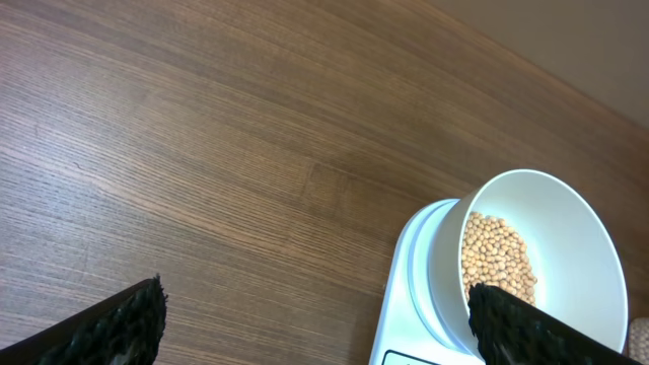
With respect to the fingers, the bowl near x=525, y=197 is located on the right.
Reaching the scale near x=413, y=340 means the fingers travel 8 cm to the right, 18 cm down and 13 cm forward.
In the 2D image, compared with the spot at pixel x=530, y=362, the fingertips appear higher.
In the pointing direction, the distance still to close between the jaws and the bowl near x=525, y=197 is 19 cm.
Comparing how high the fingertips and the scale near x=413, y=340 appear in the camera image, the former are higher.
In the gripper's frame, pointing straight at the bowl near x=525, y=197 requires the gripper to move down.
